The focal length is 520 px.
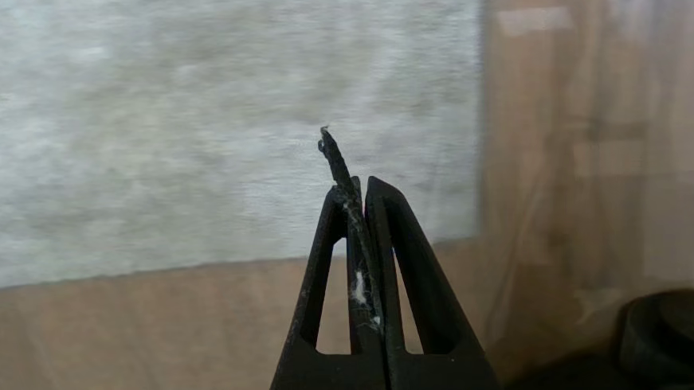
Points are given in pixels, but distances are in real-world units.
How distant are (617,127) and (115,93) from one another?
0.45 m

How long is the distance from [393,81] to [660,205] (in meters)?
0.29

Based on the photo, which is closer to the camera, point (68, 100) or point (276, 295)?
point (68, 100)

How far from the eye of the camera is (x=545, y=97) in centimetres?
46.7

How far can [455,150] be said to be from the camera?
465mm

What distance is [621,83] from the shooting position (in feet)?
1.53

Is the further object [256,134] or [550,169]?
[550,169]

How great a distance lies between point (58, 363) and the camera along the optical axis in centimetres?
55.8

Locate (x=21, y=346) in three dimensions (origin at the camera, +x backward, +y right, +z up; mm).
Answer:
(-549, -365, -170)

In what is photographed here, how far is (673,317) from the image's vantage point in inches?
19.44

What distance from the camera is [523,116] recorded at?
473 millimetres

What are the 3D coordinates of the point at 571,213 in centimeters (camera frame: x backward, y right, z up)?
(-50.9, 21.5, -1.8)

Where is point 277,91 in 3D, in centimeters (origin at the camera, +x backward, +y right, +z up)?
(-44.4, -6.0, 8.8)

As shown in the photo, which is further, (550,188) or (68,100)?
(550,188)

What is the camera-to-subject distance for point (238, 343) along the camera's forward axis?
1.809 ft

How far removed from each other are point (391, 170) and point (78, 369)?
0.42m

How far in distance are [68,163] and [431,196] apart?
33.4 cm

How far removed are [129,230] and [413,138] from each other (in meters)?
0.28

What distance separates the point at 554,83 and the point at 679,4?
111 millimetres

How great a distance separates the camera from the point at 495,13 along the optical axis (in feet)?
1.45

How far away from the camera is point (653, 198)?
19.90 inches
